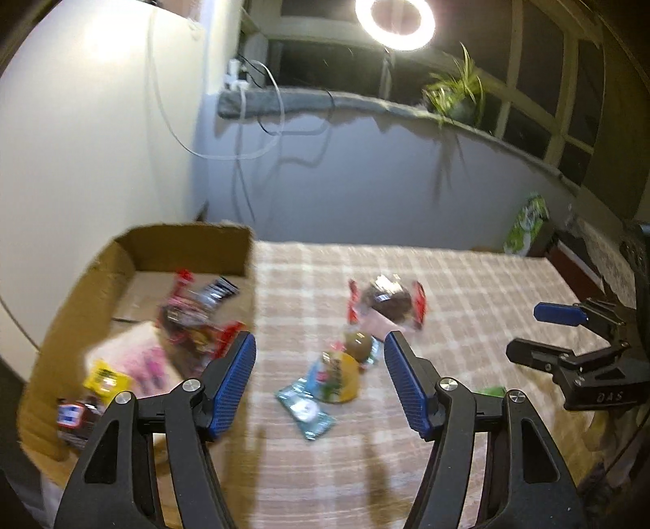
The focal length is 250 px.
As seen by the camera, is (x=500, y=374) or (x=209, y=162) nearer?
(x=500, y=374)

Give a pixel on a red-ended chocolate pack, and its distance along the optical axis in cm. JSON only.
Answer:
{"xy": [387, 301], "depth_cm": 24.3}

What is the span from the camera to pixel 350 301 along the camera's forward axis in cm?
26.1

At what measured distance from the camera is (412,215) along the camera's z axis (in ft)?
2.533

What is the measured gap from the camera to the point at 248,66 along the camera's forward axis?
582 millimetres

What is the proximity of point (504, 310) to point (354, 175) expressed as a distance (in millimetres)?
544

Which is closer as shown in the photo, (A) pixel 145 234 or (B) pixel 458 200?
(A) pixel 145 234

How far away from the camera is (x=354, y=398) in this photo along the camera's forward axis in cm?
18.3

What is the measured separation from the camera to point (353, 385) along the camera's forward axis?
18.3 centimetres

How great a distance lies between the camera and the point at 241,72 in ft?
1.918

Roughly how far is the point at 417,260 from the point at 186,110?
1.862 ft

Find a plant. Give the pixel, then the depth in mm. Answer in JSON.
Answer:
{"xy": [454, 94], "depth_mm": 509}

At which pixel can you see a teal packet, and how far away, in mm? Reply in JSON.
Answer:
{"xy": [305, 407], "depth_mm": 169}

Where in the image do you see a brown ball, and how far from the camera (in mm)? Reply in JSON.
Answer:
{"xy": [360, 344], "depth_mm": 206}

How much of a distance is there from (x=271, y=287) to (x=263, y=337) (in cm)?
6.5

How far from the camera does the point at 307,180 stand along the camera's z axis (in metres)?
0.681

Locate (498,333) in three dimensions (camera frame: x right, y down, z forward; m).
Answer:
(0.220, 0.078, 0.245)

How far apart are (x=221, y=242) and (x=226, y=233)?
0.48 inches

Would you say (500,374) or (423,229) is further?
(423,229)

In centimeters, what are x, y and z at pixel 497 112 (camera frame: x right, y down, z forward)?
(122.7, -109.6, 113.8)

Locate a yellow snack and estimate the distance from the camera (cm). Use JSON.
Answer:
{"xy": [339, 376], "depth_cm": 18.2}

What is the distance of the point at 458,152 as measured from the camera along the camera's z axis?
0.630m

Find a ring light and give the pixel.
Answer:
[394, 18]
